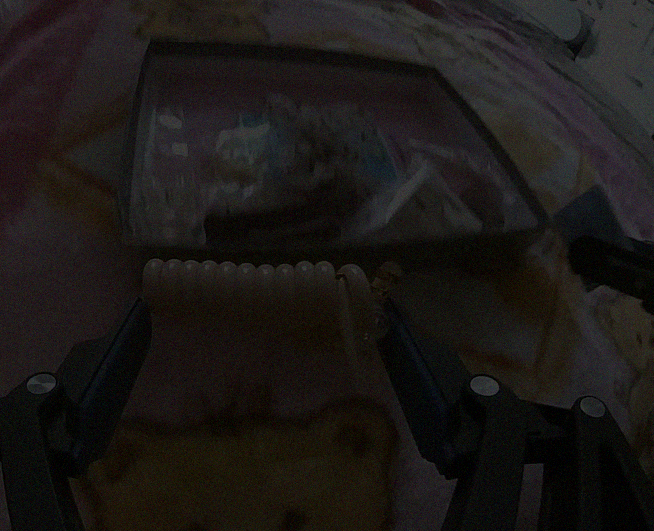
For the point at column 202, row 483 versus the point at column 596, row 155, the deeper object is the point at column 596, row 155.
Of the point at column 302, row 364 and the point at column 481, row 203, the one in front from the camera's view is the point at column 302, row 364.
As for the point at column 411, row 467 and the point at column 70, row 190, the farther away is the point at column 70, row 190.
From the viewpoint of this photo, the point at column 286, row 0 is 50cm away.
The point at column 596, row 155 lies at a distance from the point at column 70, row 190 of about 66cm.
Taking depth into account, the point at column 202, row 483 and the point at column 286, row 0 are 60cm apart.
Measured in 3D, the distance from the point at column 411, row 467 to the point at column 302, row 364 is 8cm.
